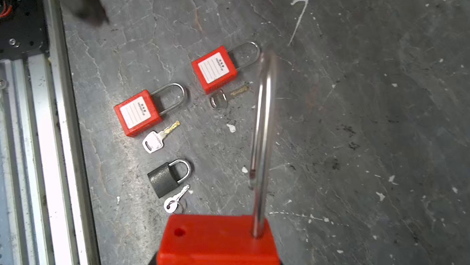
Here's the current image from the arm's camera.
In the unaltered camera image, is the silver key at (x=170, y=206) to the left or right of the gripper?

left

If the black padlock at (x=163, y=180) were pushed directly away from the centre of the photo, which way would it move in the image, right or left?

left

When handing tools across in bottom-to-top image order, which of the silver key at (x=170, y=206) or the red padlock at (x=215, y=70) passes over last?

the red padlock

